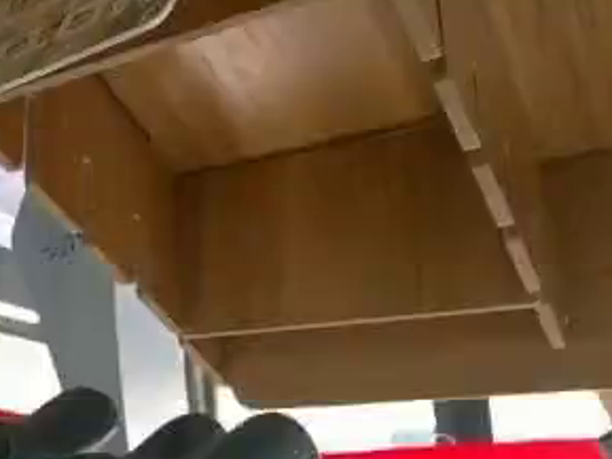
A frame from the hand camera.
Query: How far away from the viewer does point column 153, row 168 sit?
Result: Looks like 0.268 metres.
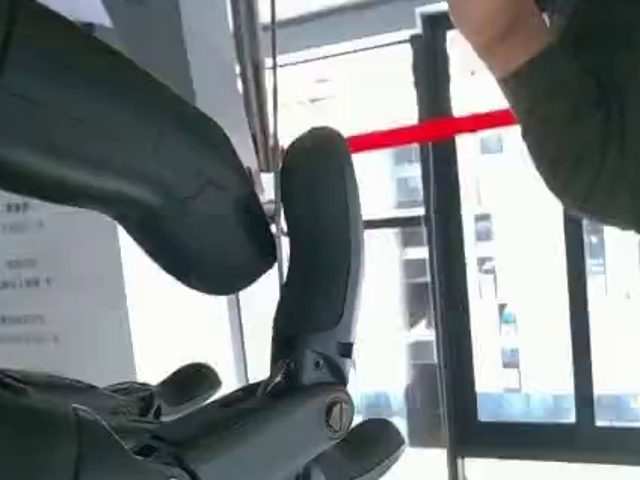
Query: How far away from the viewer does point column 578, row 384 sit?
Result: Looks like 3.039 metres.
